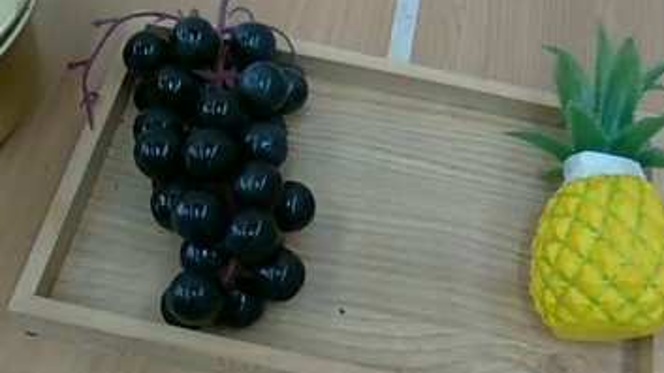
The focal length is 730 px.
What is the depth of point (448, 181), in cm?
33.9
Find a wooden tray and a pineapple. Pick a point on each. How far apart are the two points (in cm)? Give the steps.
Wooden tray: at (412, 319), depth ~ 30.8 cm
Pineapple: at (608, 262), depth ~ 26.3 cm
Difference in the image plane ~ 7.1 cm
Depth difference = 30.8 - 26.3 = 4.5 cm
Straight-line distance = sqrt(difference in the image plane**2 + depth difference**2) = sqrt(7.1**2 + 4.5**2) = 8.4 cm
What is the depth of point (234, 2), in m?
0.390
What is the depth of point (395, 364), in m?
0.298
